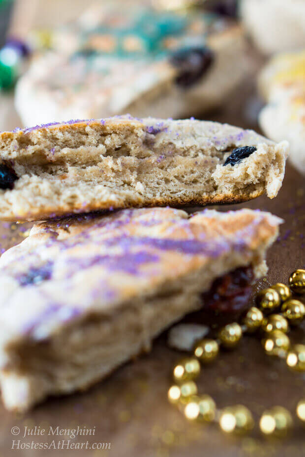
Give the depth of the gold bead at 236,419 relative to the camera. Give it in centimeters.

13.3

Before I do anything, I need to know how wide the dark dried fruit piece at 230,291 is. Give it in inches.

0.4

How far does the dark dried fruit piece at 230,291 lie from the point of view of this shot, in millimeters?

152

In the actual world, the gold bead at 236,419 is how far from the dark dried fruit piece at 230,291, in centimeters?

3.2

